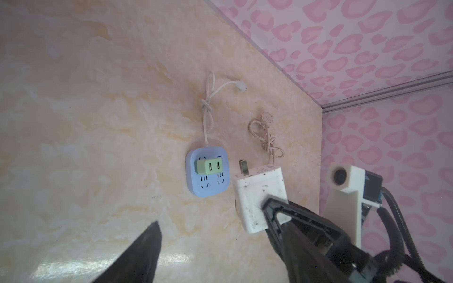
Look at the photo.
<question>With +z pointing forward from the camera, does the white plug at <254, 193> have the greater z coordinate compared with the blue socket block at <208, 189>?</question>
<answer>No</answer>
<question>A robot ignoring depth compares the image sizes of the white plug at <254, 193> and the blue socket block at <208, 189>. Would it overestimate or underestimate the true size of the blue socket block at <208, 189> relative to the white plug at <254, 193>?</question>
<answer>Underestimate</answer>
